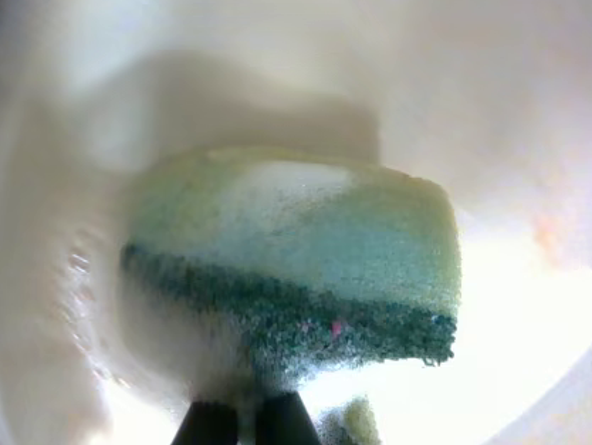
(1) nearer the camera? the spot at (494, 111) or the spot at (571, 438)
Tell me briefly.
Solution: The spot at (494, 111) sits closer.
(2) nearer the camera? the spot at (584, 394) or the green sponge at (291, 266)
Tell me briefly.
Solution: The green sponge at (291, 266) sits closer.
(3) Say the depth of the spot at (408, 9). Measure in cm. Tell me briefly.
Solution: Estimated at 8.6 cm.
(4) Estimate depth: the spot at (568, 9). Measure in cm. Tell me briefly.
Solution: Maybe 9.7 cm.
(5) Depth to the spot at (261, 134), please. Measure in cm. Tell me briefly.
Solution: It's 8.6 cm away.
